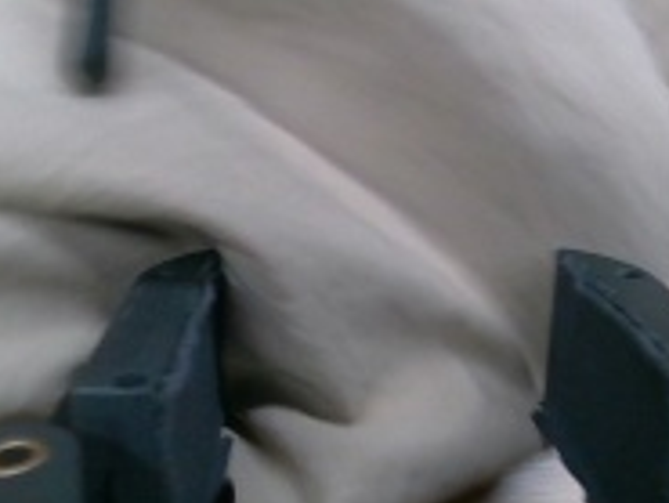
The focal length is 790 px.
What is the distance between the camera and the surface at <168, 103> (mm)?
105 mm
In the actual world, the surface at <34, 157> is how far from the surface at <27, 457> (mm)?
42 mm
In the actual world, the surface at <103, 255> is how far from the surface at <229, 341> (mm)?
19 mm
